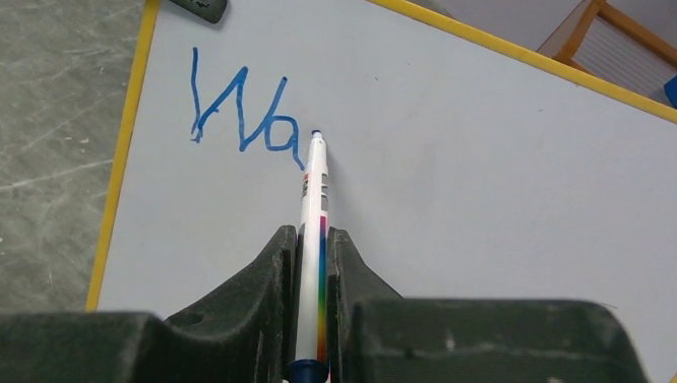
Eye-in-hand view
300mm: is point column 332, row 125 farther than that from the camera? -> No.
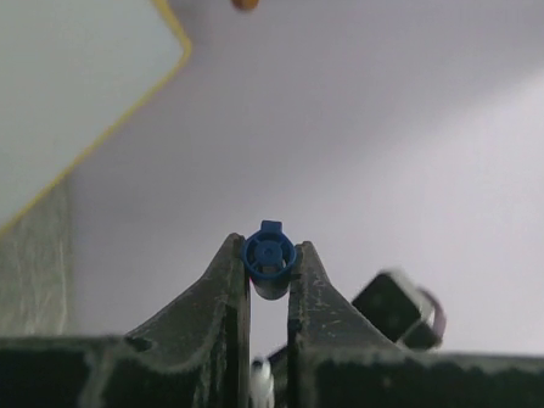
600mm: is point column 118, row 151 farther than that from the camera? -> Yes.
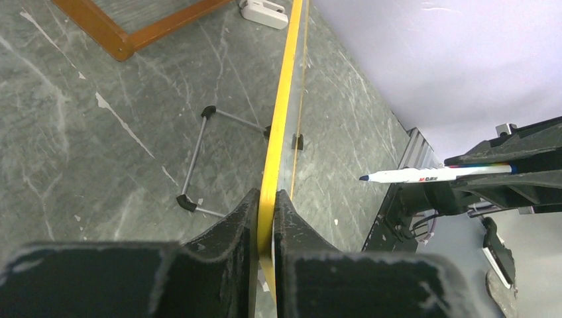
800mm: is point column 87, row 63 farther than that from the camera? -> No.
